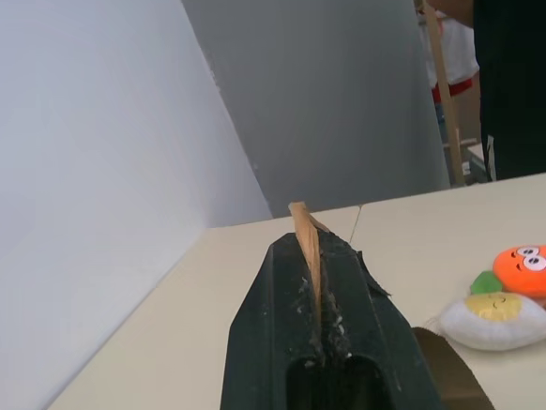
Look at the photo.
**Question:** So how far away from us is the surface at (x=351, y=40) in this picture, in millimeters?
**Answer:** Approximately 858mm.

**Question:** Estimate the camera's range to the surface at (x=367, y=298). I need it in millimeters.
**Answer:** Approximately 65mm.

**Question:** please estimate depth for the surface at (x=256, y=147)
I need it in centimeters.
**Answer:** Approximately 98.9cm.

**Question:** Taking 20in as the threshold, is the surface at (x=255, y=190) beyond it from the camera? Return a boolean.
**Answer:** True

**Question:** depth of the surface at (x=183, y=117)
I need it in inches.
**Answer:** Approximately 32.7in.

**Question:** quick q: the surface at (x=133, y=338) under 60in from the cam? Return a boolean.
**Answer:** True

